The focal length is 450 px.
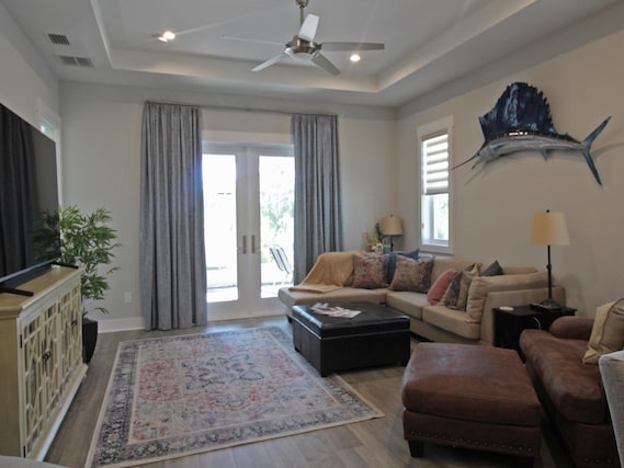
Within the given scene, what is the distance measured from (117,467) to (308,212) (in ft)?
13.0

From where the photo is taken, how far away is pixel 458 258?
16.8ft

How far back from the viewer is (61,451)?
8.31 ft

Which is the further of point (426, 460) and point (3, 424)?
point (426, 460)

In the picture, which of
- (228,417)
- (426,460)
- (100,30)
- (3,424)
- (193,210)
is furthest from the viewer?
(193,210)

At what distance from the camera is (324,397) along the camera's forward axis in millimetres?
3203

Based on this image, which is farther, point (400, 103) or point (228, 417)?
point (400, 103)

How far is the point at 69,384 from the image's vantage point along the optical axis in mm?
3059

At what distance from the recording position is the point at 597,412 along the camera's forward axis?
207cm

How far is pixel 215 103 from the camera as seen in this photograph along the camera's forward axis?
5.52m

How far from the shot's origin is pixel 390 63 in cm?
515

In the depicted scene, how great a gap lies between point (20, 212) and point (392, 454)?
2566mm

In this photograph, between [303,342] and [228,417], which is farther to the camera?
[303,342]

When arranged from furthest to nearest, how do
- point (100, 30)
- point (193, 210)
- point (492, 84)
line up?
1. point (193, 210)
2. point (492, 84)
3. point (100, 30)

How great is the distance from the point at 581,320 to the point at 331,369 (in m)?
1.84

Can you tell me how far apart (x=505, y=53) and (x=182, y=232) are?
3.92m

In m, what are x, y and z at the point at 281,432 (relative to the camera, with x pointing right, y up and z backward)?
(-0.19, -1.20, -2.70)

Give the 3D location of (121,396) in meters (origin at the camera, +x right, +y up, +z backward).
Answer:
(-1.40, -1.19, -3.27)

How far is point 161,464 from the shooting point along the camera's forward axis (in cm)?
239

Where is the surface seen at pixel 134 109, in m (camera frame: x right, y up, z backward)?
(-2.07, 1.46, -5.20)

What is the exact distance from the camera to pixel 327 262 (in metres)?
5.53

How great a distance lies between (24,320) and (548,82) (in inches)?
168

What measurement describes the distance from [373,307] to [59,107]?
3.99 meters
